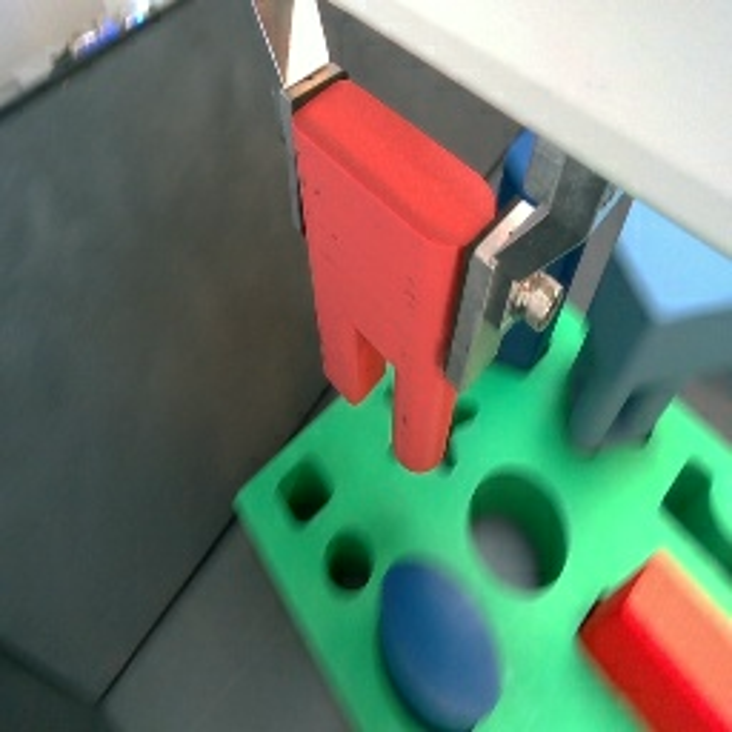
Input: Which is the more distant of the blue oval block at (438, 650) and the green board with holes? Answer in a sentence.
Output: Of the blue oval block at (438, 650) and the green board with holes, the one sitting further away is the green board with holes.
